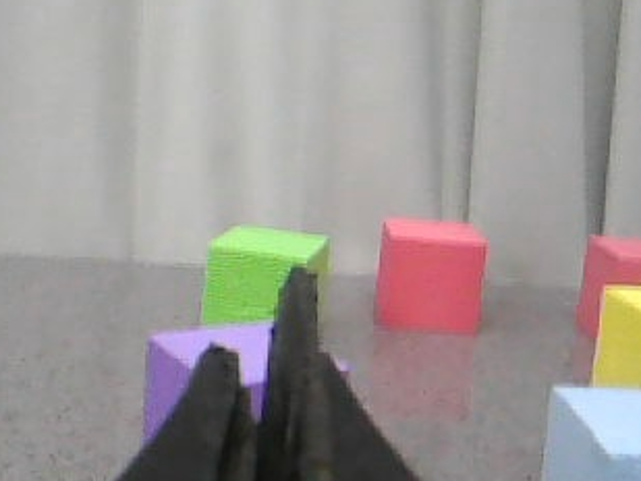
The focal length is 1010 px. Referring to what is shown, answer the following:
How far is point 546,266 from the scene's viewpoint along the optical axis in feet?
2.652

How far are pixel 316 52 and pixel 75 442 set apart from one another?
39.7 centimetres

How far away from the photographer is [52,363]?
21.30 inches

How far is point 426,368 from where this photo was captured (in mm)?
592

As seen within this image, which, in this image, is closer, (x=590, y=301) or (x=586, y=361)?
(x=586, y=361)

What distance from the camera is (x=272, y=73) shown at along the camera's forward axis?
75.6 centimetres

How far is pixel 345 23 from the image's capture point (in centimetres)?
75.2

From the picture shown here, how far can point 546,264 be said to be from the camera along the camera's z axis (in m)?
0.808

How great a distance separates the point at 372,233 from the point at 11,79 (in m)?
0.295

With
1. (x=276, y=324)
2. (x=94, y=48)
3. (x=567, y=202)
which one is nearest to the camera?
(x=276, y=324)

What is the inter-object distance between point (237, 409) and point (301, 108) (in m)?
0.667

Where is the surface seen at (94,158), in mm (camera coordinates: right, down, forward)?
(-170, -61, 754)

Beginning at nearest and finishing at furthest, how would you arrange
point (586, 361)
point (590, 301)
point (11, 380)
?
1. point (11, 380)
2. point (586, 361)
3. point (590, 301)

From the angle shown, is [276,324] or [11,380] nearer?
[276,324]

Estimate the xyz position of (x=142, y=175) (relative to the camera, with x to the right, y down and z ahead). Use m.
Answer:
(-0.135, -0.049, 0.762)

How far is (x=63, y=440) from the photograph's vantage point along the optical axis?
44.8cm

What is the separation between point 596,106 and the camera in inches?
31.36

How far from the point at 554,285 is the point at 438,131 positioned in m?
0.153

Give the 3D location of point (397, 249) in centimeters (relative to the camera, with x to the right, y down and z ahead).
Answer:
(4.9, 0.6, 65.2)

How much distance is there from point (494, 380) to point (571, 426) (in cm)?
20.2

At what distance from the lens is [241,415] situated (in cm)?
10.8

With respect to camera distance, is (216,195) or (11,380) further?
(216,195)

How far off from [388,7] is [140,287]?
275mm
